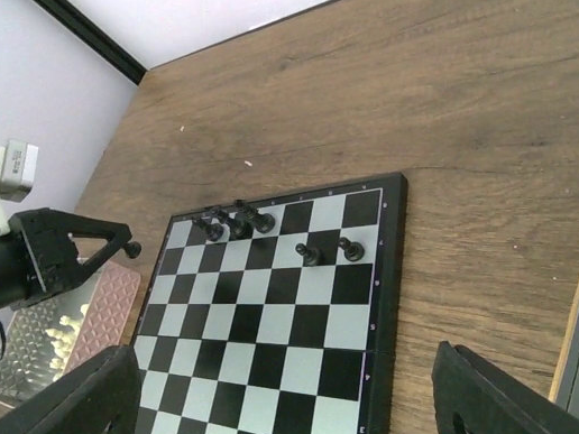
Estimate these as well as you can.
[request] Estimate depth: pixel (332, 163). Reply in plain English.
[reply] Pixel (332, 163) appears at a camera distance of 42.1 cm.
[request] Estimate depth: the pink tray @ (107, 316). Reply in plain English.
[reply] The pink tray @ (107, 316) appears at a camera distance of 47.2 cm.
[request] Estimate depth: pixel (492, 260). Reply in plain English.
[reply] Pixel (492, 260) appears at a camera distance of 29.2 cm.
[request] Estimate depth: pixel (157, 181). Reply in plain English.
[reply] Pixel (157, 181) appears at a camera distance of 60.0 cm.
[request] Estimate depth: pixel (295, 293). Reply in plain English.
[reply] Pixel (295, 293) appears at a camera distance of 35.1 cm.
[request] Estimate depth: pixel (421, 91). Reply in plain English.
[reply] Pixel (421, 91) appears at a camera distance of 39.7 cm.
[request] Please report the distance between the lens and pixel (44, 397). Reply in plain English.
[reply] The z-distance from the camera to pixel (44, 397) is 6.7 cm.
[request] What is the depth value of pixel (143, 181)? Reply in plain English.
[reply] From where the picture was taken, pixel (143, 181) is about 62.4 cm away.
